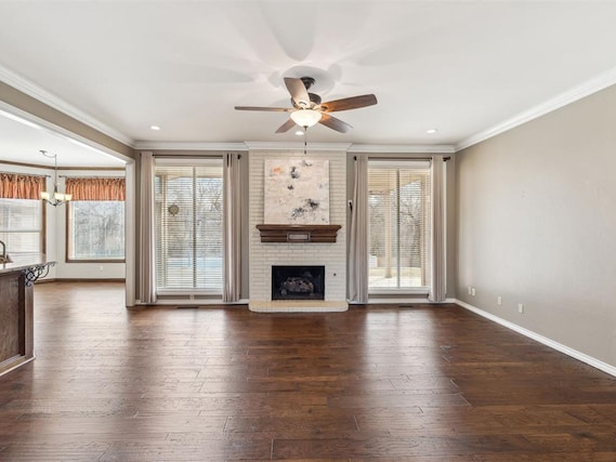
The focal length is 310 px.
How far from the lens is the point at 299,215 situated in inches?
209

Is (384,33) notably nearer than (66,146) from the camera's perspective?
Yes

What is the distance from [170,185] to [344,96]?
364 centimetres

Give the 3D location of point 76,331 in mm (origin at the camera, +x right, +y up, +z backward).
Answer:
(-3034, -1317, -4053)

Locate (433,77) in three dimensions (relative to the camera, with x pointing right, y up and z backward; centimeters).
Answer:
(119, 145, -299)

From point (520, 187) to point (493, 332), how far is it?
75.0 inches

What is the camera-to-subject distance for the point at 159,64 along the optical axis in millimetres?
2716

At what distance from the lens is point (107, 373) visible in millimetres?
2876

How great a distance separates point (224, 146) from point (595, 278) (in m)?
5.19

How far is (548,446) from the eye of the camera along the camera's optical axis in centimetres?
197

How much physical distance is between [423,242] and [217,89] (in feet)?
14.0

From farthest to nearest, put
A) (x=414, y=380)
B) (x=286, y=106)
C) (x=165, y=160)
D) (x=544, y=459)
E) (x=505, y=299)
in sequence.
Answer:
(x=165, y=160) → (x=505, y=299) → (x=286, y=106) → (x=414, y=380) → (x=544, y=459)

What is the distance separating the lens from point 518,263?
13.6ft

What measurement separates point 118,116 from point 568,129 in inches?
209

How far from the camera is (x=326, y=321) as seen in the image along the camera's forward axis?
455 centimetres

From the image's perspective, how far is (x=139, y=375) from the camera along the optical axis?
9.33 ft

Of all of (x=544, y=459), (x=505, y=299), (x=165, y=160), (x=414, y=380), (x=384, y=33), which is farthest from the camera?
(x=165, y=160)

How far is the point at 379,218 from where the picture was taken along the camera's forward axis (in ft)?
18.6

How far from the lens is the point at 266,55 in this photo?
8.42 feet

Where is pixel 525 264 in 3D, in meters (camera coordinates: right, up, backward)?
(2.74, -0.42, -4.00)

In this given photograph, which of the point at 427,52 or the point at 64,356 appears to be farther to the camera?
the point at 64,356

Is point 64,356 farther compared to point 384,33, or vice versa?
point 64,356

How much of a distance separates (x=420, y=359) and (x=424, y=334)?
2.68 ft
